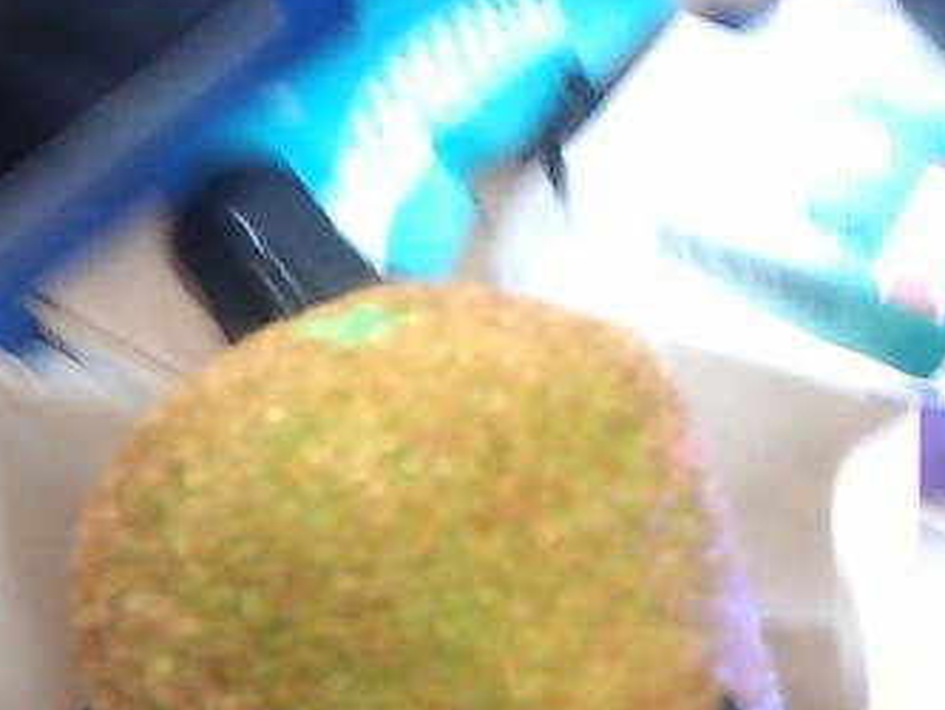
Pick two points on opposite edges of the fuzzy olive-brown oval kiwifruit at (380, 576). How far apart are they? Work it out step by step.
Real span ≈ 4.3 cm
Edges: (75, 576), (719, 576)
Span in the image = 719 - 75 = 644 px
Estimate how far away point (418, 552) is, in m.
0.076
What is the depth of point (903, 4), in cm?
68.1
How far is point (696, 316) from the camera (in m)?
0.498
